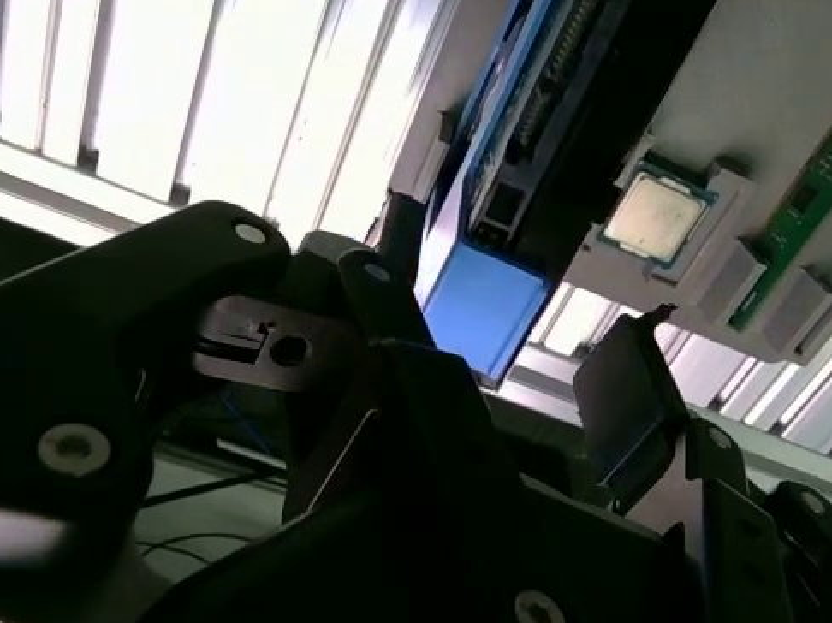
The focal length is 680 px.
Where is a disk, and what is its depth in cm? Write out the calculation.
Position in the image: (483, 310)
Endpoints: (437, 288), (526, 336)
Span in the image = sqrt((526 - 437)**2 + (336 - 288)**2) = 101 px
Actual span ~ 2.2 cm
Distance = focal length * actual span / span in the image = 680 * 2.2 / 101 = 14.8 cm
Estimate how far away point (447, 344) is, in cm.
14.6
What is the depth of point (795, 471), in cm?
37.3
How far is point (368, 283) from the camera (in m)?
0.11
